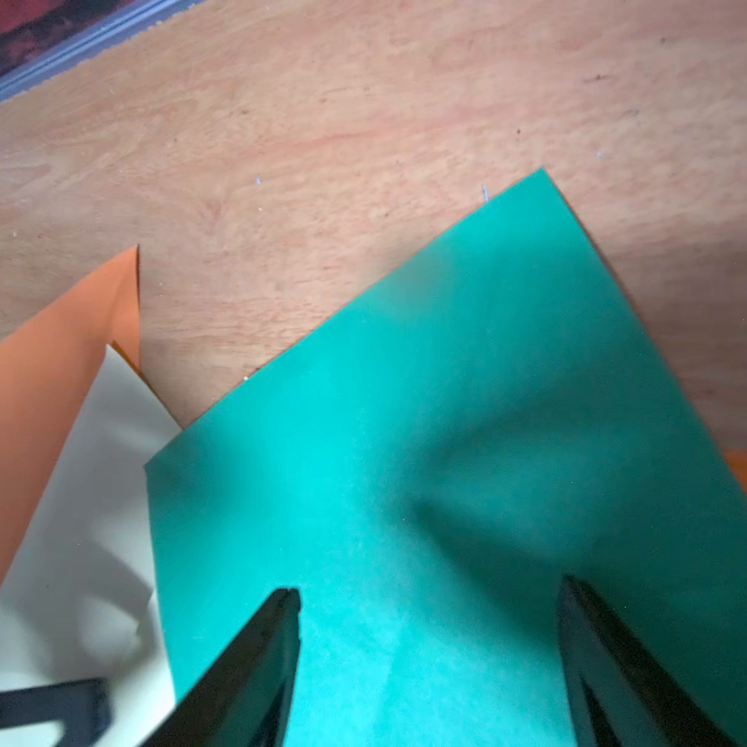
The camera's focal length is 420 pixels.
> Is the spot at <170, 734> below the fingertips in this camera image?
Yes.
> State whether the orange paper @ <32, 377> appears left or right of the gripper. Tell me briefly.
That's left.
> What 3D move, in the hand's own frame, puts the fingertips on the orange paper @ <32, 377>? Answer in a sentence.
Move the gripper 22.3 centimeters left, 2.2 centimeters down and 14.7 centimeters forward.
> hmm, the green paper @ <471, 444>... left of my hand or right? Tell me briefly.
Pretty sure it's right.
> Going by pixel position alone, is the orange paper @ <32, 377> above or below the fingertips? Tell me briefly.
The orange paper @ <32, 377> appears above the fingertips in the camera image.
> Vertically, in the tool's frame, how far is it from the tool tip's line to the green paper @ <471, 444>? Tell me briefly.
Estimate: 2.1 centimeters up.
